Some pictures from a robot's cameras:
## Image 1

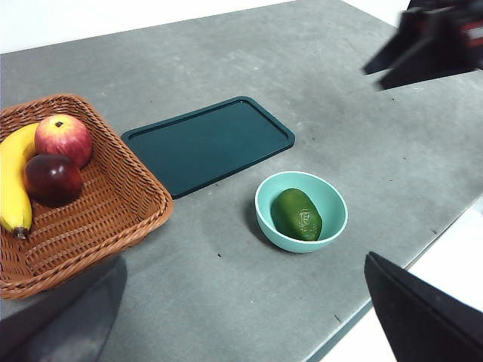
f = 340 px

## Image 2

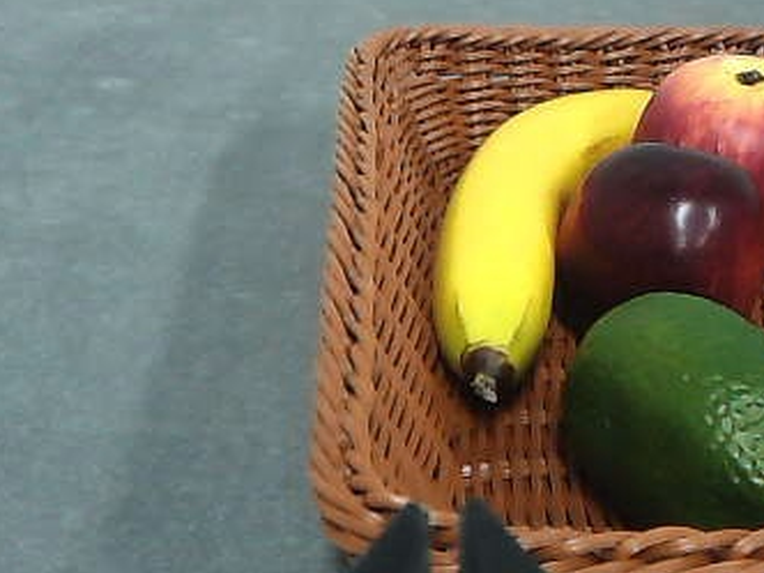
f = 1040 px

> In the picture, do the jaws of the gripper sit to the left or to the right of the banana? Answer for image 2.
left
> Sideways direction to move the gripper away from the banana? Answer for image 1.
right
